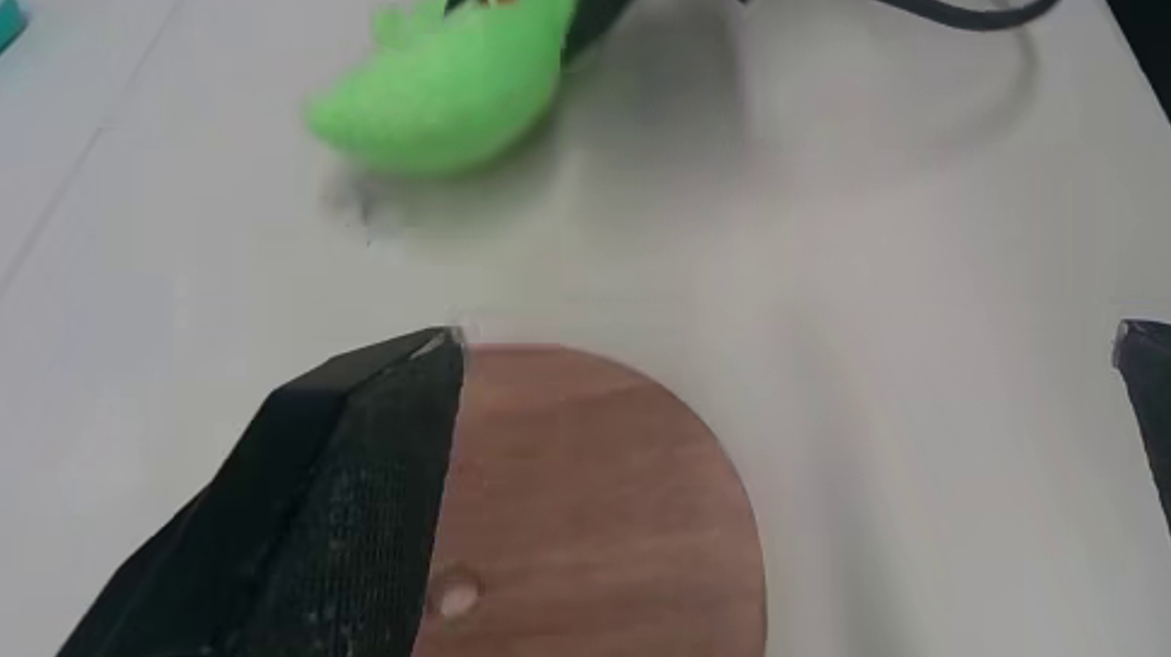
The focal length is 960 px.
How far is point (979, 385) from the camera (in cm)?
24.4
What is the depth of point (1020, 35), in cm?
33.0
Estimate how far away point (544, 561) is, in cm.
21.6
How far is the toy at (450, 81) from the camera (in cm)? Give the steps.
Real span ≈ 7.9 cm
Edges: (323, 141), (568, 26)
Span in pixels = √((568 - 323)² + (141 - 26)²) = 271 px
Depth = focal length · real span / span in pixels = 960 · 7.9 / 271 = 28.0 cm
